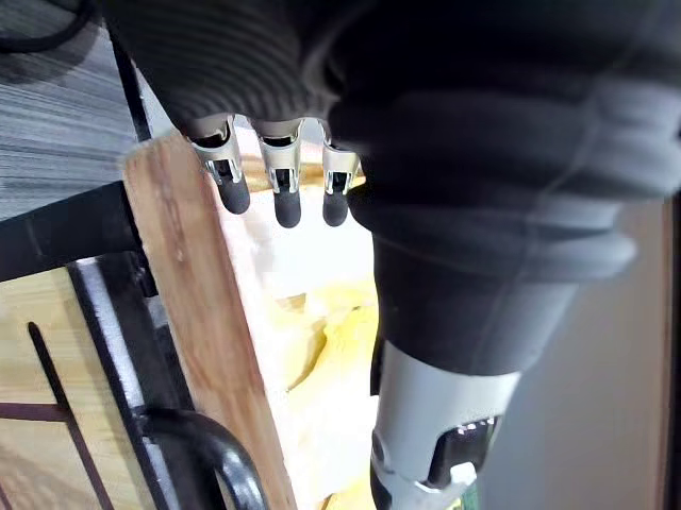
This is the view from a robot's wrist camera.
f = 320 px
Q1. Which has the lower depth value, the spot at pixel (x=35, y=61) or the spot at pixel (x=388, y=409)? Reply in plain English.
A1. Comparing the spot at pixel (x=35, y=61) and the spot at pixel (x=388, y=409), the smaller distance from the camera belongs to the spot at pixel (x=388, y=409).

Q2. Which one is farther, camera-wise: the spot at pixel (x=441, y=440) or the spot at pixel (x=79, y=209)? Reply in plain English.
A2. Of the spot at pixel (x=441, y=440) and the spot at pixel (x=79, y=209), the one sitting further away is the spot at pixel (x=79, y=209).

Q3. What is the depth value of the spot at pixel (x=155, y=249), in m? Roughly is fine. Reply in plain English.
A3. The spot at pixel (x=155, y=249) lies at roughly 0.19 m from the camera.

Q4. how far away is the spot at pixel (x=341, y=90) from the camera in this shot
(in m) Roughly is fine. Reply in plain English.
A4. The spot at pixel (x=341, y=90) appears at a camera distance of 0.06 m.

